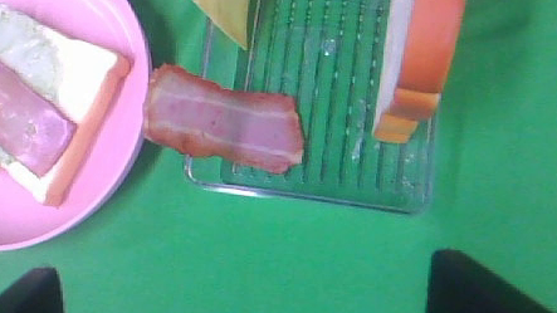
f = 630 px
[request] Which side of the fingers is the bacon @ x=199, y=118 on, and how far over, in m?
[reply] 0.015 m to the left
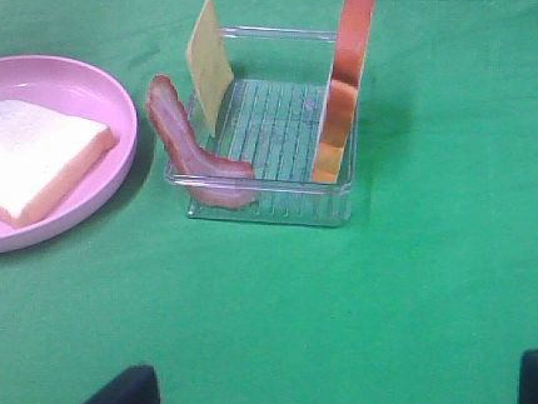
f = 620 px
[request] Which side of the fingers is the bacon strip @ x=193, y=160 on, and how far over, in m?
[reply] 0.092 m to the left
